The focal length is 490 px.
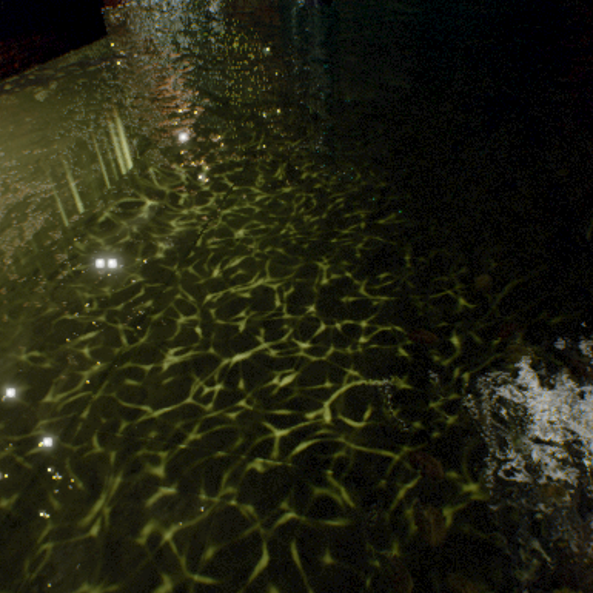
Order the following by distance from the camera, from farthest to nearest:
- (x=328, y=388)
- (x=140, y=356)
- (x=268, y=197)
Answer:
(x=268, y=197) → (x=140, y=356) → (x=328, y=388)

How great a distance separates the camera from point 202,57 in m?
15.7

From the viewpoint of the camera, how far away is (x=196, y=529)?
5978 millimetres

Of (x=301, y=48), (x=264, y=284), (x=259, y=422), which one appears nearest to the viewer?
(x=259, y=422)

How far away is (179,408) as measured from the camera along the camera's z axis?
7.37m

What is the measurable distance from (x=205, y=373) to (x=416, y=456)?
6.47 metres

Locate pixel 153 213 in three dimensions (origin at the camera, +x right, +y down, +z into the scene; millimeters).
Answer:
(-3460, -2001, 11523)

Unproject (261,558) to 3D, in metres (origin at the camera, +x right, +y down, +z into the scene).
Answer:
(-0.43, 3.00, 5.70)

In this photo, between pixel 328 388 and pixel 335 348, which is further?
pixel 335 348

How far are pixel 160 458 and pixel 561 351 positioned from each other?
224 inches

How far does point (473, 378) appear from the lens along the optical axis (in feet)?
23.9

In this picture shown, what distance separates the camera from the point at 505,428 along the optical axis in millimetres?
6518

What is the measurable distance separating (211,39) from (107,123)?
6059mm

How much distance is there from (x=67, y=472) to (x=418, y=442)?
4.72 meters

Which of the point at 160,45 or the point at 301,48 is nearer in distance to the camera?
the point at 301,48

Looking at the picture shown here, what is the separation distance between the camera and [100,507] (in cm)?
623

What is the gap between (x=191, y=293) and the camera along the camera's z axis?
31.6 feet

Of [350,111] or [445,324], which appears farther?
[350,111]

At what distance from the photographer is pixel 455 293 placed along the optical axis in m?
8.88

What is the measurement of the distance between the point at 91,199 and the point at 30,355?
14.5 ft

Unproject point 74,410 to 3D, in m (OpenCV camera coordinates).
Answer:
(-3.35, 1.71, 7.20)

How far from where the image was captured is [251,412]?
24.0 feet

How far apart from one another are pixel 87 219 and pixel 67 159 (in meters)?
1.31
